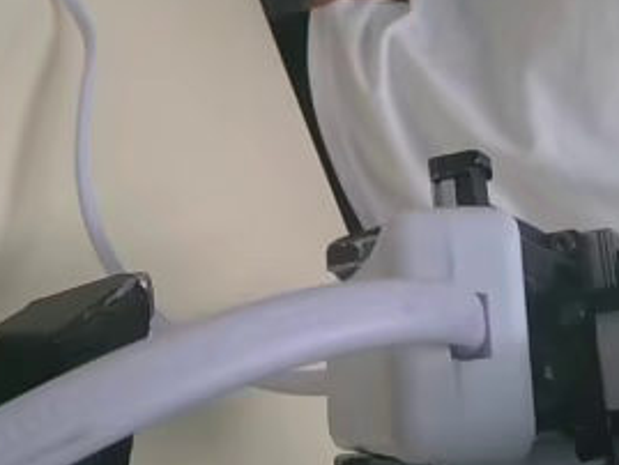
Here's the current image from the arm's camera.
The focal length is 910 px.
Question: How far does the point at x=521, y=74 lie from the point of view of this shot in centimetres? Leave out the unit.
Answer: 62.4

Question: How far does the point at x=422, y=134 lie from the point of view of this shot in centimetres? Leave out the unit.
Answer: 66.0

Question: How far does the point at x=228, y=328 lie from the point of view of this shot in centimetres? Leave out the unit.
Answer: 6.6

